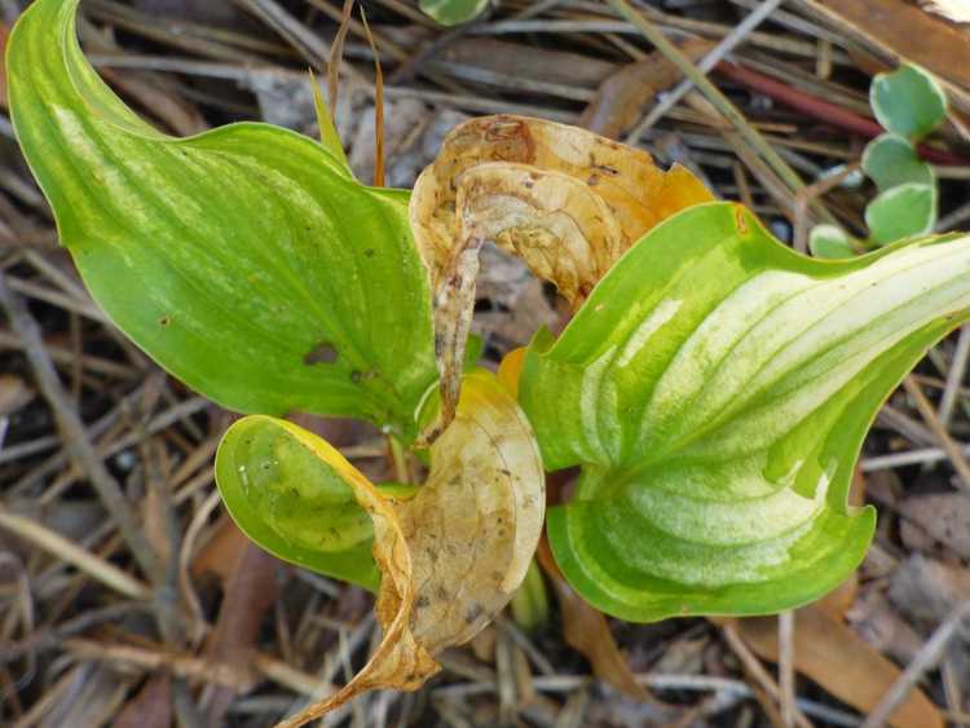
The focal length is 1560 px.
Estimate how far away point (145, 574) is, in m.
0.454
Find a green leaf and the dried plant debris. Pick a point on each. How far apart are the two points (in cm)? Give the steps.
Green leaf: pixel (295, 499), depth ~ 34.9 cm
Dried plant debris: pixel (532, 216), depth ~ 30.1 cm
Offset in the image plane ~ 7.8 cm
Depth offset = 34.9 - 30.1 = 4.8 cm
Straight-line distance = sqrt(offset in the image plane**2 + depth offset**2) = sqrt(7.8**2 + 4.8**2) = 9.2 cm
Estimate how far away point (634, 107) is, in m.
0.445
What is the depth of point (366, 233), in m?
0.336
